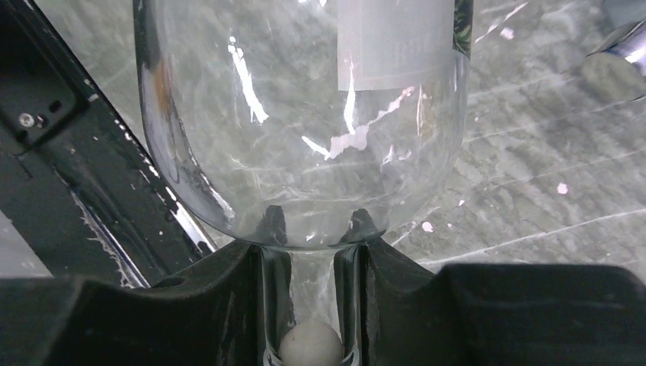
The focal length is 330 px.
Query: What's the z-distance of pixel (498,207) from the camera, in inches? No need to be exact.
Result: 9 inches
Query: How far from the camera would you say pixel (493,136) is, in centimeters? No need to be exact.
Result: 23 centimeters
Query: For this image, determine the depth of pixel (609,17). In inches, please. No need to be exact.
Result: 8 inches
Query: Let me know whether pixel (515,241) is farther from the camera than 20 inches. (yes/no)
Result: No
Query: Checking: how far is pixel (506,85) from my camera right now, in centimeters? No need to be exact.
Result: 22 centimeters
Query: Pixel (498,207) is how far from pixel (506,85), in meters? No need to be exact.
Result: 0.08 meters
